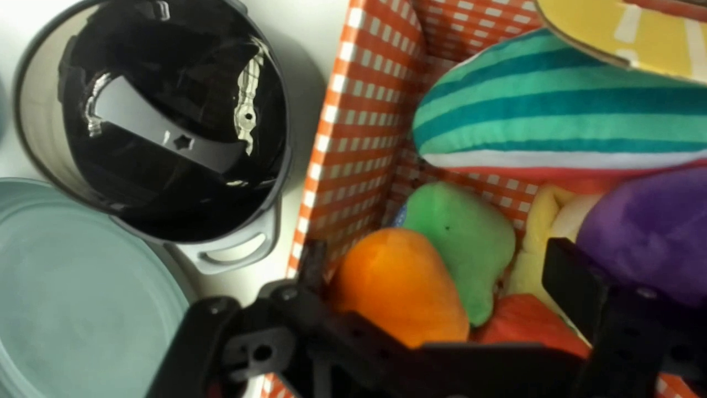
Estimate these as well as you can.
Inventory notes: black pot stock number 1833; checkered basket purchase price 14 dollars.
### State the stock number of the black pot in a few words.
1833

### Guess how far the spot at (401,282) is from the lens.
0.141 m.

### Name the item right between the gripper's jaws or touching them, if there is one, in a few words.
possibly the orange plush toy

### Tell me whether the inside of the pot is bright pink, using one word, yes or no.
No

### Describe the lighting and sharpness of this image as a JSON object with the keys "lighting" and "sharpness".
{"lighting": "bright at the upper left, darker near the gripper", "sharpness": "slightly soft"}

